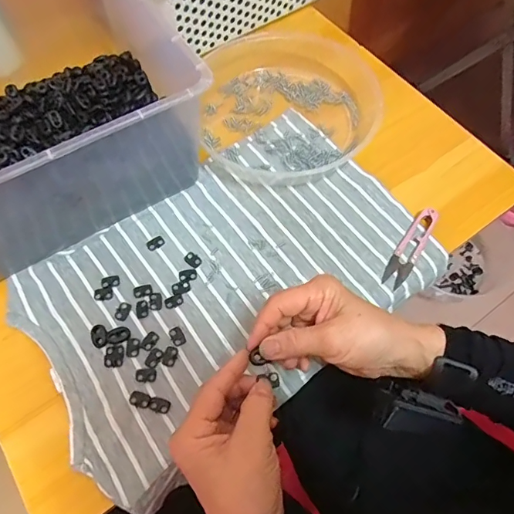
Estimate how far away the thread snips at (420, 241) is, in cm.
45.1
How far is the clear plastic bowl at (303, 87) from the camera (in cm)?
53.0
